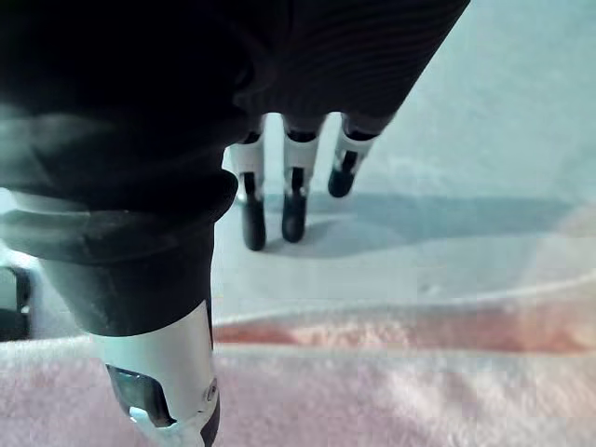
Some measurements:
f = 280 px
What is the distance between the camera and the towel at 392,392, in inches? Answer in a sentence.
The z-distance from the camera to the towel at 392,392 is 7 inches.
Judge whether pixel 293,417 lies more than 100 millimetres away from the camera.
yes
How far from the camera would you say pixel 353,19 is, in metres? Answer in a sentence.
The camera is separated from pixel 353,19 by 0.05 metres.
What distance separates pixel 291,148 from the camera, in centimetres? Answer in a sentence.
The estimated depth of pixel 291,148 from the camera is 13 centimetres.
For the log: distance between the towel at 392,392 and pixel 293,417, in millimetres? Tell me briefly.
Straight-line distance, the towel at 392,392 to pixel 293,417: 63 millimetres.
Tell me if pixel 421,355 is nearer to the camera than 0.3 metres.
yes
